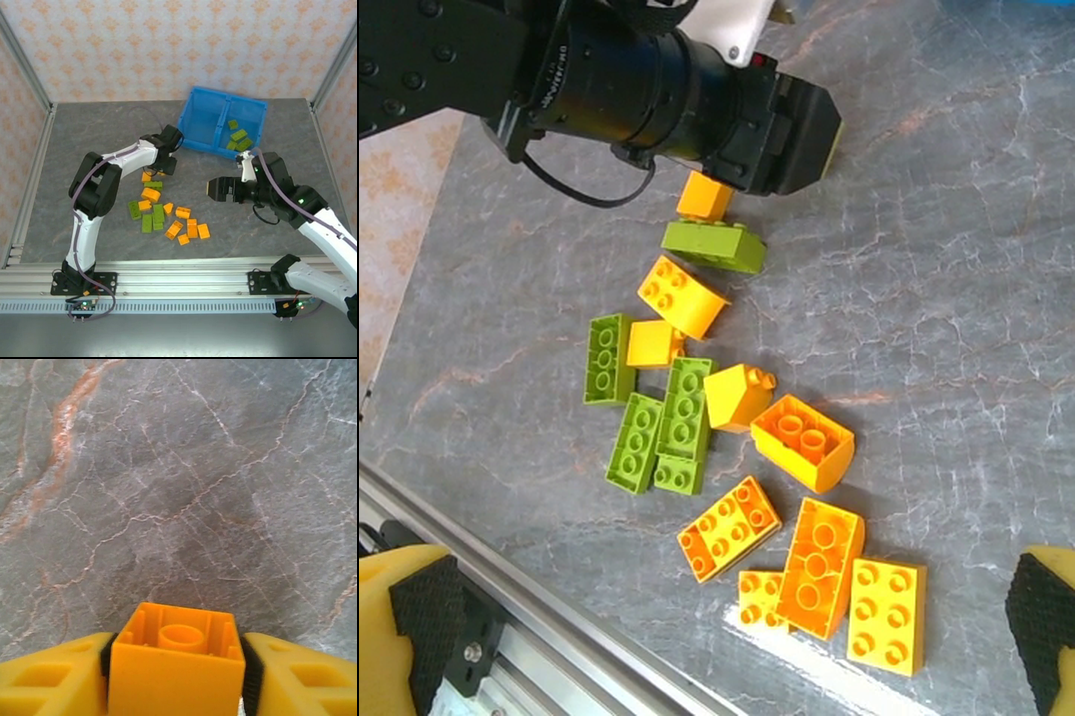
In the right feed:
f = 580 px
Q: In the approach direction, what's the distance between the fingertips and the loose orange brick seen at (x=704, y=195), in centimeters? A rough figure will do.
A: 35 centimeters
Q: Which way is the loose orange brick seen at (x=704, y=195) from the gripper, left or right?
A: Left
